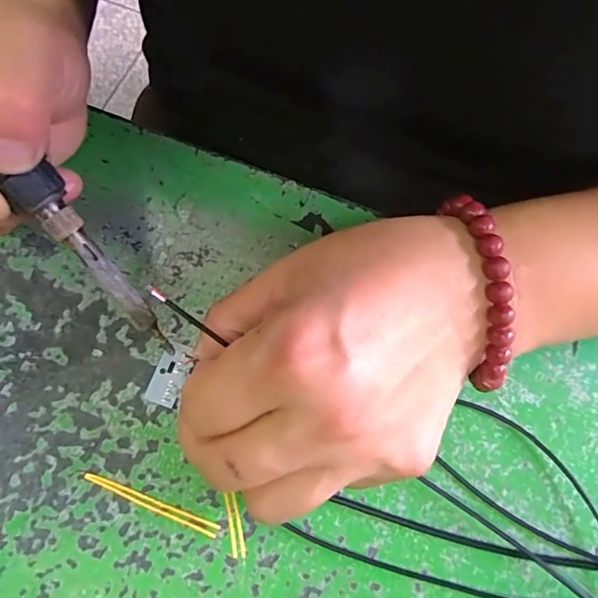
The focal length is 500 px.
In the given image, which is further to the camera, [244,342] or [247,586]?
[247,586]

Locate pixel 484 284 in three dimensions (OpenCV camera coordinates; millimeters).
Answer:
(61, -5, 163)

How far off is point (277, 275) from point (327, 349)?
0.158ft

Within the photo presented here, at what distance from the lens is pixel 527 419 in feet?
0.643

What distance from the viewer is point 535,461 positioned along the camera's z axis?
190 mm

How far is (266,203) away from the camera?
8.87 inches

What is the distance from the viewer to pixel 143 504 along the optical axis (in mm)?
181

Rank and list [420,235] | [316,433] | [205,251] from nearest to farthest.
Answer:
[316,433], [420,235], [205,251]

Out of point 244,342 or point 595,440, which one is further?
point 595,440

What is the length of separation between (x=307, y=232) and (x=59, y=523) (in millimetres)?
148

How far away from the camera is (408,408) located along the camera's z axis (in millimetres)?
153

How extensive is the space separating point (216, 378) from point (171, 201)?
4.24 inches

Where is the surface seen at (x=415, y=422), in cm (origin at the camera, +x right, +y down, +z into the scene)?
(3.7, 3.9, 15.6)

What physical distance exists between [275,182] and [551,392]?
14.8 cm

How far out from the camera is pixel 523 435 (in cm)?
19.4

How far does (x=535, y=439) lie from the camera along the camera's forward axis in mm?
193

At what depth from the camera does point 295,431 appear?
0.142 meters

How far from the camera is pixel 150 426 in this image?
19.1 centimetres

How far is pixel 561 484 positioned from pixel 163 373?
158 millimetres

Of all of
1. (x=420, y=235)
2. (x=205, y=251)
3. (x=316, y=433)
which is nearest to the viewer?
(x=316, y=433)

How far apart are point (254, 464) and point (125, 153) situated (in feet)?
0.523

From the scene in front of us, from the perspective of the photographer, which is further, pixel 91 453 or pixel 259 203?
pixel 259 203

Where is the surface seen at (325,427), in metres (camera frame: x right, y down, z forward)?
(0.007, 0.036, 0.139)
